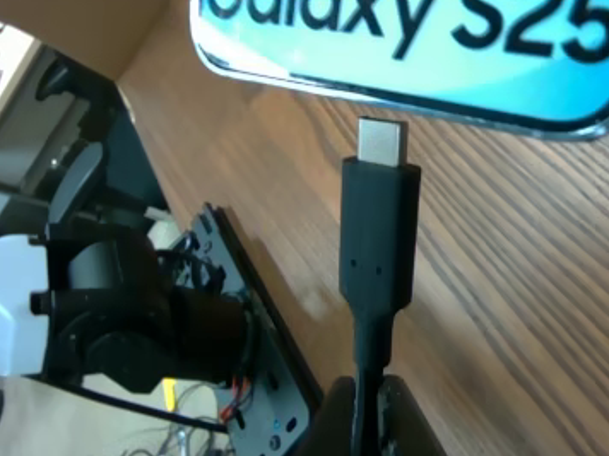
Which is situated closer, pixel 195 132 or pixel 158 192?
pixel 195 132

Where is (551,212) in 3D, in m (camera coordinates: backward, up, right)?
(-0.295, 0.008, 0.138)

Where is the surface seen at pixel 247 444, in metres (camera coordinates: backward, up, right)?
(-0.372, -0.140, -0.035)

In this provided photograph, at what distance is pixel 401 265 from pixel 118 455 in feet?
7.414

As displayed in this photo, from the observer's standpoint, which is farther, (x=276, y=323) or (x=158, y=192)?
(x=158, y=192)

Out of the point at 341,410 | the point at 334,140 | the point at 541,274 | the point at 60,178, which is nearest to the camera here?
the point at 341,410

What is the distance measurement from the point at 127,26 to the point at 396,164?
778 mm

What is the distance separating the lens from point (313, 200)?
444 mm

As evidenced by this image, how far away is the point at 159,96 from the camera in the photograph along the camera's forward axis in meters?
0.707

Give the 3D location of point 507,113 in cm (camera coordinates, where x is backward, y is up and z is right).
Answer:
(-6.1, 1.3, 2.4)

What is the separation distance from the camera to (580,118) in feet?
0.185

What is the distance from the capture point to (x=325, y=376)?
38.5 cm

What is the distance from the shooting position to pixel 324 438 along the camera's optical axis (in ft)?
0.232

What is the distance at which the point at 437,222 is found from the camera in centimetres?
35.1

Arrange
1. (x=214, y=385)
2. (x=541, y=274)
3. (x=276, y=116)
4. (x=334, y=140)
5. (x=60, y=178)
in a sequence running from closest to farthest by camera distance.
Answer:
(x=541, y=274), (x=214, y=385), (x=334, y=140), (x=276, y=116), (x=60, y=178)

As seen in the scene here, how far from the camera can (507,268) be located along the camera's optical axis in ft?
1.007

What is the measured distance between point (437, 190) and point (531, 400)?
0.142 m

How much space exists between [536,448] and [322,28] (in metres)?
0.265

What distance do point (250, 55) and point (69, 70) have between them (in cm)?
183.0

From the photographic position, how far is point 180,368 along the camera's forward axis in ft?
1.177

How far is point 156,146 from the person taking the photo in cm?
67.5

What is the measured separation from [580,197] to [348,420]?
0.848 ft
